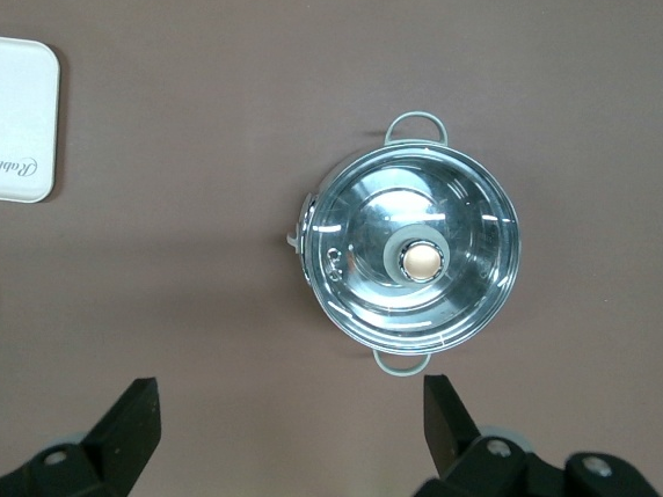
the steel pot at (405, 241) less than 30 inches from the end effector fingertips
Yes.
